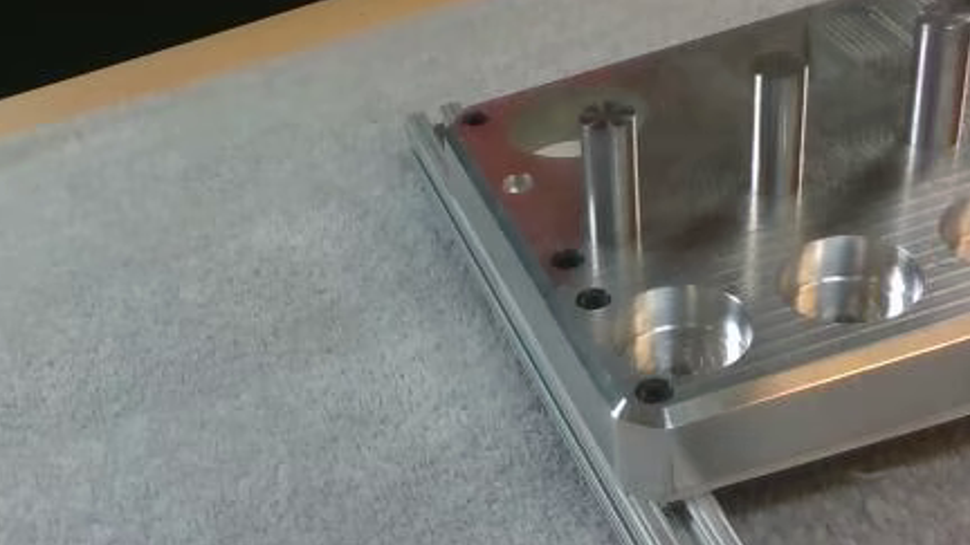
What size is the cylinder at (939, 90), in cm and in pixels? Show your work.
Real span ≈ 4.4 cm
Endpoints: (935, 150), (945, 6)
Span in the image = √((945 - 935)² + (150 - 6)²) = 144 px
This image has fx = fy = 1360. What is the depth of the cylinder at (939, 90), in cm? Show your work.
Distance from the camera = focal length × real span / span in the image = 1360 × 4.4 / 144 = 41.6 cm
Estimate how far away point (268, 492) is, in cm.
44.2
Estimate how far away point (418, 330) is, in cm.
49.0
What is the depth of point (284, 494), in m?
0.440
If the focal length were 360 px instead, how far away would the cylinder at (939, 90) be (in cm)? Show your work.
Distance from the camera = focal length × real span / span in the image = 360 × 4.4 / 144 = 11.0 cm
